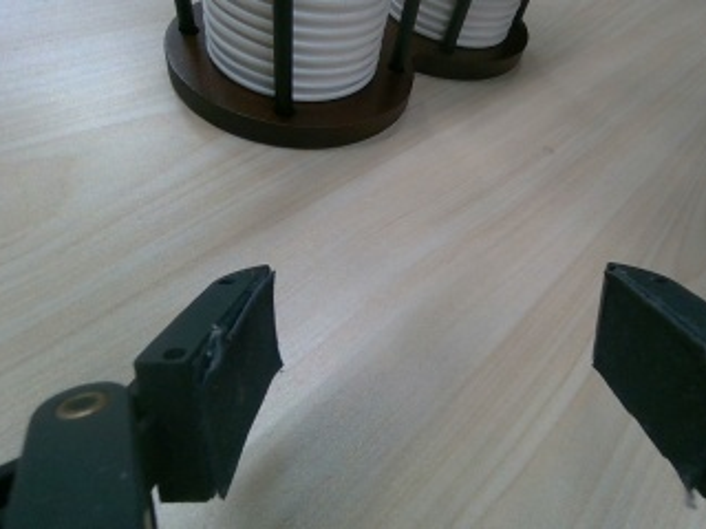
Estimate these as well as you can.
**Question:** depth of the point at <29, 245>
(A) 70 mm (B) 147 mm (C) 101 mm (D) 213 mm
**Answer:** B

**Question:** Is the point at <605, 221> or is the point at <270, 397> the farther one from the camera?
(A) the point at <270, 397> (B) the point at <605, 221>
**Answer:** B

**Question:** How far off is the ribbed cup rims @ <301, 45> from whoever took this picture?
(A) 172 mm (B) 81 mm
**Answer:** A

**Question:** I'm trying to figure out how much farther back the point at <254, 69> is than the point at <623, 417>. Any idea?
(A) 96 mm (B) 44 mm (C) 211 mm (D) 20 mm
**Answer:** B

